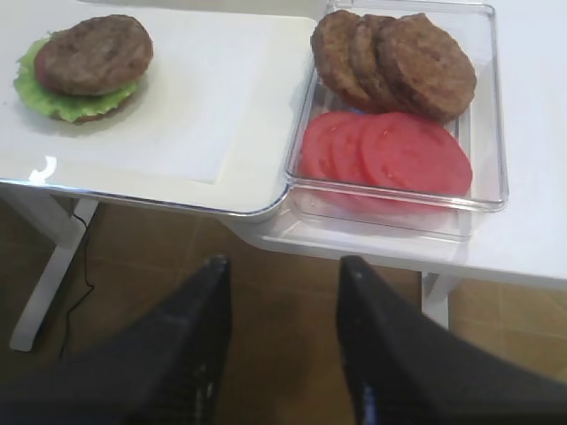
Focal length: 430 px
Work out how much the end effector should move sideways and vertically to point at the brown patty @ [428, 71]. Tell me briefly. 0.11 m right and 0.04 m up, then it's aligned.
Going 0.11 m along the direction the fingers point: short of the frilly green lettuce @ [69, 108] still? yes
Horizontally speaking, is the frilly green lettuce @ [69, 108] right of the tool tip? no
